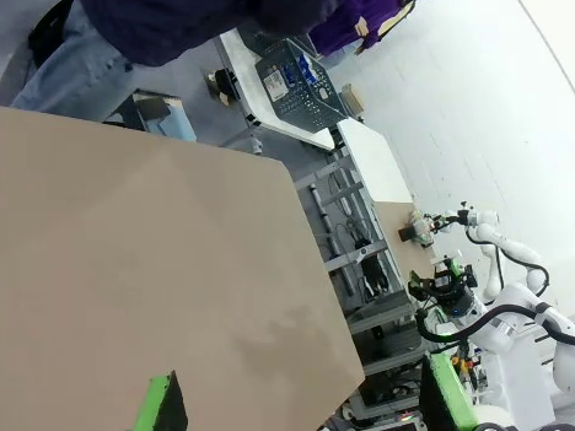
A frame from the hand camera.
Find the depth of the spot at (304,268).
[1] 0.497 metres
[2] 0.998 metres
2
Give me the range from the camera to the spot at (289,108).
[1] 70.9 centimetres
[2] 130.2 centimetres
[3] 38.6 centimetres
2
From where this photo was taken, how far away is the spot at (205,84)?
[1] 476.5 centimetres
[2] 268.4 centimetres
2
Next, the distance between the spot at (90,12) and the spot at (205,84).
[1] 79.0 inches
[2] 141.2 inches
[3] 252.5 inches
1
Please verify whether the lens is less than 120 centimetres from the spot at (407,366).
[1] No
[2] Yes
1
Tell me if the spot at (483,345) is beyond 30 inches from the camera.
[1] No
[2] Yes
2
